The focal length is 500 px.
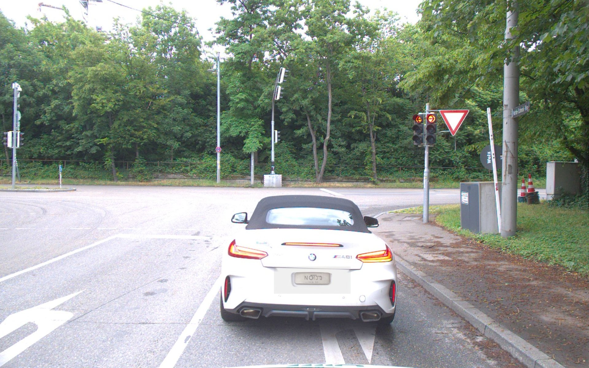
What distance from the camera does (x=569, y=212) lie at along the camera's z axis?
15.1 m

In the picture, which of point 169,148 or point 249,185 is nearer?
point 249,185

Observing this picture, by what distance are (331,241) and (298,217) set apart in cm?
47

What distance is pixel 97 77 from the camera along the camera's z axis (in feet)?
122

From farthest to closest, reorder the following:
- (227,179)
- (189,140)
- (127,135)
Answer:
(189,140)
(227,179)
(127,135)

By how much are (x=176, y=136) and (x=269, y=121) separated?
826cm

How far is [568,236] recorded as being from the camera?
10.5 metres

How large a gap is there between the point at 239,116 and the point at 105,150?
1118 centimetres

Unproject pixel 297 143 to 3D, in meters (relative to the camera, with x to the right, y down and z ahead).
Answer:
(-0.19, -3.23, 44.35)

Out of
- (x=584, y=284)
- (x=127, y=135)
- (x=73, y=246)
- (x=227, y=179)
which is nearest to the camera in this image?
(x=584, y=284)

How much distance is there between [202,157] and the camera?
4398cm

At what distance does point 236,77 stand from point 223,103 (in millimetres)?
4722

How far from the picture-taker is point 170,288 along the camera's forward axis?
6772mm

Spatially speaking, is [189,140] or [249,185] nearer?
[249,185]

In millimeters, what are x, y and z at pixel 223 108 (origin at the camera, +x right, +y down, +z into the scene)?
(-6880, -6250, 44760)

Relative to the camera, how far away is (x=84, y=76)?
36549mm

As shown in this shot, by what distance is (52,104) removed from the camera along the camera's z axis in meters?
39.2

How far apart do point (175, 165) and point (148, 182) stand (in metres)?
2.72

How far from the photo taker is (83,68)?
3835 cm

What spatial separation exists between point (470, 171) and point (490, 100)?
5.98 meters

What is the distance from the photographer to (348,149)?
4294 centimetres

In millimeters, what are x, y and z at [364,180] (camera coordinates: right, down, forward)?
(5427, -11, 40956)

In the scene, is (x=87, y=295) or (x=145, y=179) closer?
(x=87, y=295)
